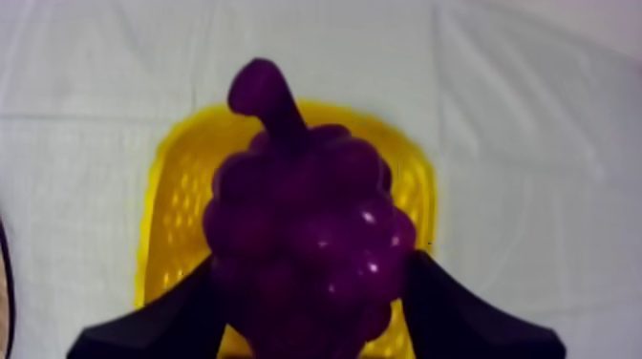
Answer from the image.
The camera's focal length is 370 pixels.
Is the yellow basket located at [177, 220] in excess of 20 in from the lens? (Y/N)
N.
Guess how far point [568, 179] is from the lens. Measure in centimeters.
37.7 cm.
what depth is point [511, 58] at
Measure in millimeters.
379 mm.
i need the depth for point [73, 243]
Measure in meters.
0.278 m.
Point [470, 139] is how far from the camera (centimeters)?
35.6 cm.
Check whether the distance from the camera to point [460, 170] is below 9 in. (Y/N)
N.
